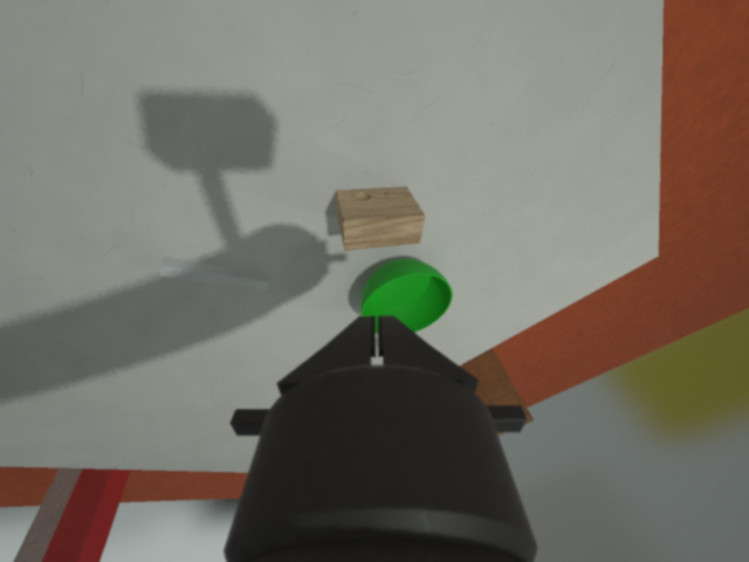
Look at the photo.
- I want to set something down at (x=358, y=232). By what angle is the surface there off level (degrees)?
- 0°
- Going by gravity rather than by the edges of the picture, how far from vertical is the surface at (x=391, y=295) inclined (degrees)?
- 90°
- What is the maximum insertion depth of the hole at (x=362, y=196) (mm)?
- 3 mm
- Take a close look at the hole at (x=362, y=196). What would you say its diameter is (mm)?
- 14 mm
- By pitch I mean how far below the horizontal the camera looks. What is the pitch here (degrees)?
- 44°
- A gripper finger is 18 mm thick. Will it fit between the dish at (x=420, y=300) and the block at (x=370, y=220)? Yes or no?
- yes
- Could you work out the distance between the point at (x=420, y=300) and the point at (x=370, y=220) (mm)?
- 160 mm
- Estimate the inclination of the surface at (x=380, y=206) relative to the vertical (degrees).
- 0°
